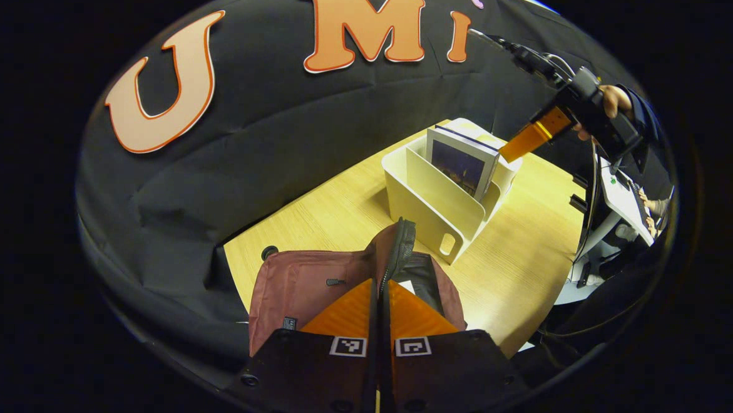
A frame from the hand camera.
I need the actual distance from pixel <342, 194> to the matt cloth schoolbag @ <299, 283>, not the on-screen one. About 0.346 m
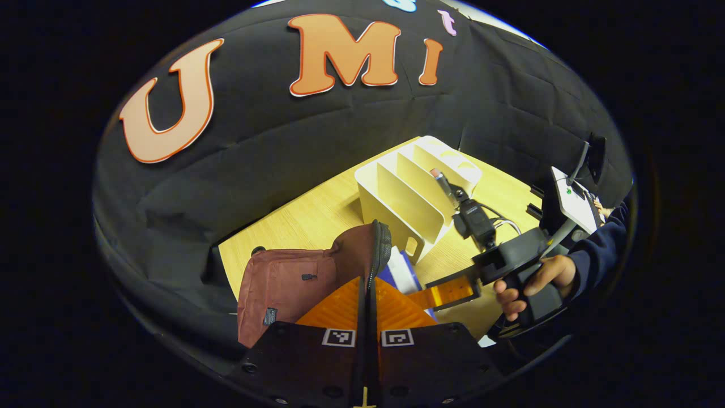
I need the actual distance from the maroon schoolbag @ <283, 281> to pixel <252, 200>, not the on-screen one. About 0.317 m
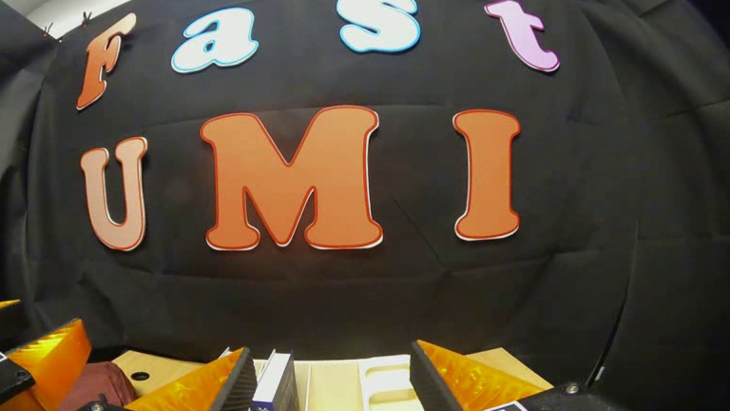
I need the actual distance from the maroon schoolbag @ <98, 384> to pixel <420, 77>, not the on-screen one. About 0.924 m
